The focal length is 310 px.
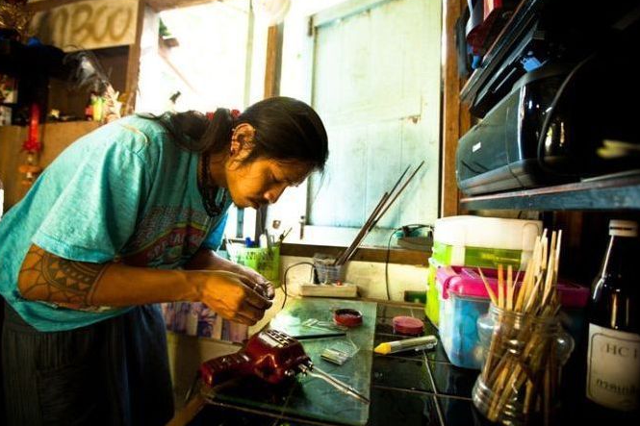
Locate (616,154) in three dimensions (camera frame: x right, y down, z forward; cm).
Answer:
(33, -7, 34)

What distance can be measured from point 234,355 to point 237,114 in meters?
0.70

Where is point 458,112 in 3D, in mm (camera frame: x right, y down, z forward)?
(688, -497, 1524)

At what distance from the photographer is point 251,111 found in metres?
0.90

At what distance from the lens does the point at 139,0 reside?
2113 mm

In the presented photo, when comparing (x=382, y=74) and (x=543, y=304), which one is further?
(x=382, y=74)

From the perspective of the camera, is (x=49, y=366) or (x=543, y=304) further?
(x=49, y=366)

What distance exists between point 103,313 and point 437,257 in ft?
3.64

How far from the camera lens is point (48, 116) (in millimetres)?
2207

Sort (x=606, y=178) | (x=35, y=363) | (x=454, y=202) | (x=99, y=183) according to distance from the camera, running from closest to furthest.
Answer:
(x=606, y=178) → (x=99, y=183) → (x=35, y=363) → (x=454, y=202)

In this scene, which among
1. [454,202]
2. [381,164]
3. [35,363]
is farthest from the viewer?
[381,164]

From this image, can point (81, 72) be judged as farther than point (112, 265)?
Yes

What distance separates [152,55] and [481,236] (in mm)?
2405

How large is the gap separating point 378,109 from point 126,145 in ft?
4.72

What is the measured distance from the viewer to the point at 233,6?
84.4 inches

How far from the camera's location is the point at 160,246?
3.21ft

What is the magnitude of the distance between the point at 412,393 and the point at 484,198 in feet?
1.75

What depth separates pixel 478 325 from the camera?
76cm

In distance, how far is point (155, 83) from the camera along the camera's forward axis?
2.29 metres

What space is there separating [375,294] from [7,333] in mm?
1389

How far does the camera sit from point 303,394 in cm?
67

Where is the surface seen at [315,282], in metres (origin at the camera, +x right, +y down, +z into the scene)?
(-0.02, 0.35, 1.58)

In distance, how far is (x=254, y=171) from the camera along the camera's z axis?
0.88 metres
